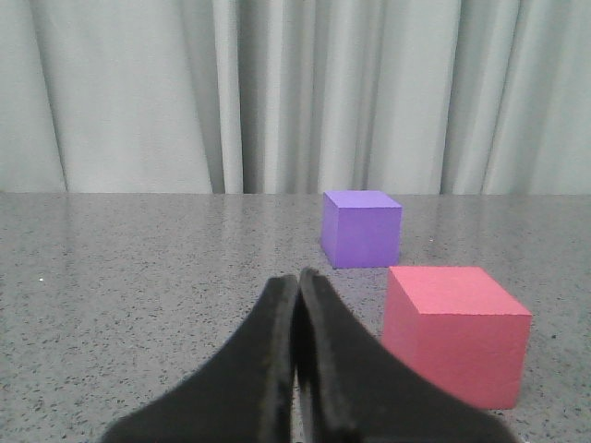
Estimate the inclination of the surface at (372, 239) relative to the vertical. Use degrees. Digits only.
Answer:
1
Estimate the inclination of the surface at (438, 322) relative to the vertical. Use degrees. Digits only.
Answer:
0
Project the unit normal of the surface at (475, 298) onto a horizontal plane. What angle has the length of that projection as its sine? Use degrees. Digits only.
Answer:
0
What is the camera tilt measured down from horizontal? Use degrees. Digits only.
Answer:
18
